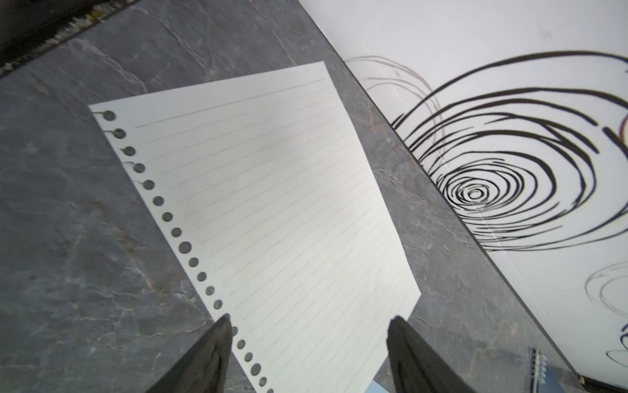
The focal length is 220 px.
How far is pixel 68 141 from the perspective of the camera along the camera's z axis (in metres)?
0.107

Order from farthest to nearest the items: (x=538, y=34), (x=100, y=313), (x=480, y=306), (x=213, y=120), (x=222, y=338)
(x=480, y=306), (x=538, y=34), (x=213, y=120), (x=100, y=313), (x=222, y=338)

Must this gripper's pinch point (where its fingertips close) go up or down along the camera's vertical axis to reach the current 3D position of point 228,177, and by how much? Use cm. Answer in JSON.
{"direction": "up", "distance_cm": 6.3}

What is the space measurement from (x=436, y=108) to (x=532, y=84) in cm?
8.0

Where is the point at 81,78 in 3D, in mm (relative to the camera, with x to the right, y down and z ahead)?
(-118, -58, 113)

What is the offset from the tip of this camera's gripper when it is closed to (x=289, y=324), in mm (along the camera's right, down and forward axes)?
(-16, 33, 61)

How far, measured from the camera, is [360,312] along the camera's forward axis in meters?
0.193

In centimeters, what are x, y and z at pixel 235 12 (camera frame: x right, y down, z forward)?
(-5.7, -13.2, 16.6)

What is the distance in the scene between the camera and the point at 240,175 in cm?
15.0

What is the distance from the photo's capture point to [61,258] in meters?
0.101

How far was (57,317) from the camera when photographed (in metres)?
0.098

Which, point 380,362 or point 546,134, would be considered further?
point 546,134

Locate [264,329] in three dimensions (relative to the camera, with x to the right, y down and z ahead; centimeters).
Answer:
(-3.1, 8.2, 14.6)

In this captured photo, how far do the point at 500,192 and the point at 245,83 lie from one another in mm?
350

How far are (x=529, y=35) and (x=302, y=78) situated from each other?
7.65 inches

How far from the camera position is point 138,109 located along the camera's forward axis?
0.404ft

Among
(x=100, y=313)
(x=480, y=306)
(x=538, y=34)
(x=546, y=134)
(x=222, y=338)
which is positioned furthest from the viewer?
(x=480, y=306)

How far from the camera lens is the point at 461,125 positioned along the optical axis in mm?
262

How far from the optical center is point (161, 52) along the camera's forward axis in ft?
0.442

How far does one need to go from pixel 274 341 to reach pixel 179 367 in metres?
0.095

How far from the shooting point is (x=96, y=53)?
118 millimetres

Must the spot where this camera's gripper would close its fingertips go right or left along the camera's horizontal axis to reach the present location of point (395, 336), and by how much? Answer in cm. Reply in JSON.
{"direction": "right", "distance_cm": 3.3}

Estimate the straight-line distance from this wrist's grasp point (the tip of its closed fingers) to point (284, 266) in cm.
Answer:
6.7

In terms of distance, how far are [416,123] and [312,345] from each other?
0.261m

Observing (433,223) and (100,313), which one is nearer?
(100,313)

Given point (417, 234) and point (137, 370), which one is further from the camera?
point (417, 234)

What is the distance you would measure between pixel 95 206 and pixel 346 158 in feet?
0.576
